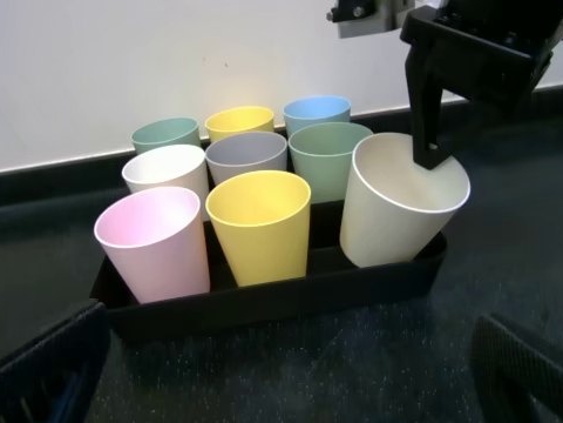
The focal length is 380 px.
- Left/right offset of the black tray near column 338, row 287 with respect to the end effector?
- Right by 40 mm.
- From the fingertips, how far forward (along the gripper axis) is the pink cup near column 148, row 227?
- ~184 mm.
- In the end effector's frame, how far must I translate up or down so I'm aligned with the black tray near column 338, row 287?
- Down by 95 mm.
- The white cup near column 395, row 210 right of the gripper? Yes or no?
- Yes.
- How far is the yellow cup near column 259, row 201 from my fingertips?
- ~210 mm.
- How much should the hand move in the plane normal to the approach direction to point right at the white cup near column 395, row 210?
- Right by 69 mm / down by 29 mm.
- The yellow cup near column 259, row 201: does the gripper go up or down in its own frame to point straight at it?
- Down.
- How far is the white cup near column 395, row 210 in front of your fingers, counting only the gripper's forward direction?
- ~144 mm.
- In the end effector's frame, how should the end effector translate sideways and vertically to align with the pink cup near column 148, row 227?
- Left by 107 mm / down by 69 mm.
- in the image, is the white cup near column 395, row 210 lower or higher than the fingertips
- Higher.
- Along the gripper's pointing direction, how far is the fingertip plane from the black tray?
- ~152 mm.
